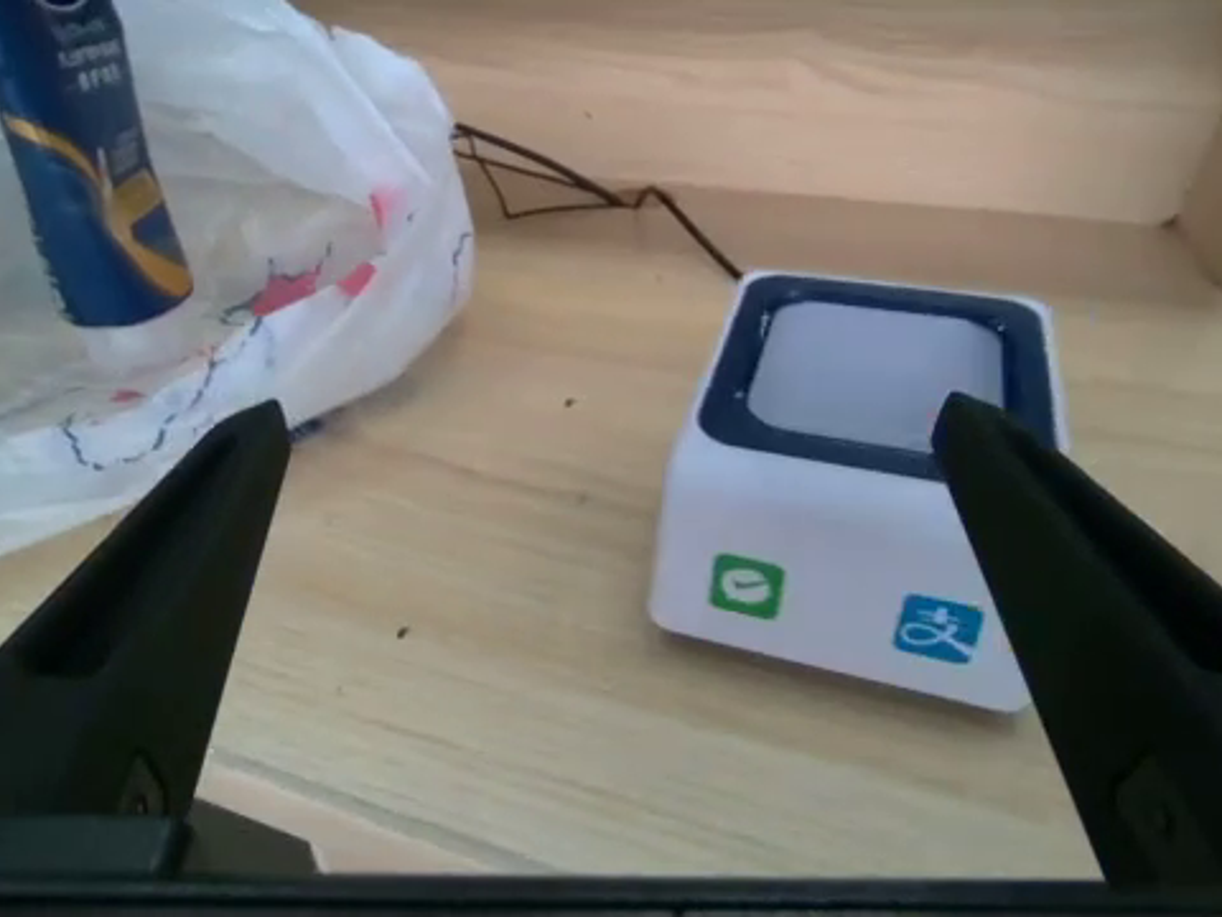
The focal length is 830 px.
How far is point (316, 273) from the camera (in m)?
0.45
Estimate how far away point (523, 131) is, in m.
0.63
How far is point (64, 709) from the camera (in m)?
0.07
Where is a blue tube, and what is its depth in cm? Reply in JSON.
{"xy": [47, 39], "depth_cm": 31.5}
